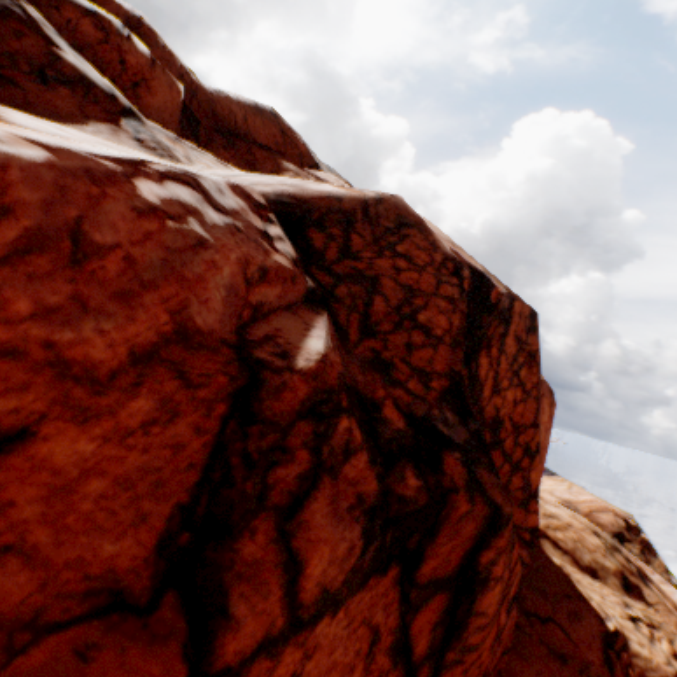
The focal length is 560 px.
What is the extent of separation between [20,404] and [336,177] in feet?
82.8

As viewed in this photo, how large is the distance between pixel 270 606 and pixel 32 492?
2480mm

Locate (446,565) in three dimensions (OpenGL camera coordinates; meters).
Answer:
(1.37, -2.89, -7.66)

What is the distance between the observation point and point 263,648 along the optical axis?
5524 millimetres

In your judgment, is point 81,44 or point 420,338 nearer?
point 420,338

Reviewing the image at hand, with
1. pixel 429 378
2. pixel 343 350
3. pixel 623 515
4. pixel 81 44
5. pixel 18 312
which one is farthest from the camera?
pixel 623 515

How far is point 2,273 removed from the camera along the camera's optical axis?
3883 millimetres

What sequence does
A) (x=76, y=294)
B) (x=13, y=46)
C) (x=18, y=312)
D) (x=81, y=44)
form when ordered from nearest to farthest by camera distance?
(x=18, y=312) < (x=76, y=294) < (x=13, y=46) < (x=81, y=44)

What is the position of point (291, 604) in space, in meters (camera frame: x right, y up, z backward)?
(-0.49, -2.58, -5.73)

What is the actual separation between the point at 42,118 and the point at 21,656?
9.03 m

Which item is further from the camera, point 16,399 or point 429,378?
point 429,378

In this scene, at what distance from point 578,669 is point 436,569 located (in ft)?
19.4

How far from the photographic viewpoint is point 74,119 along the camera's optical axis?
33.9ft

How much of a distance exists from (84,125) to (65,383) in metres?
8.03

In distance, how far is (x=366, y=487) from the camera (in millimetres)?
6445

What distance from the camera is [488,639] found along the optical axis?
29.9 feet

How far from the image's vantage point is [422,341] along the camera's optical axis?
27.0 feet

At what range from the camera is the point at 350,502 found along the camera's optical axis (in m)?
6.33

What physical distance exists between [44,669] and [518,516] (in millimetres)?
9317

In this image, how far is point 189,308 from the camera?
5515 mm

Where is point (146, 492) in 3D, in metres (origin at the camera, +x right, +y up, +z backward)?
(-1.75, -1.37, -5.08)

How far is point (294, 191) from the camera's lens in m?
8.75

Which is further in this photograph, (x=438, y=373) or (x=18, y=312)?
(x=438, y=373)
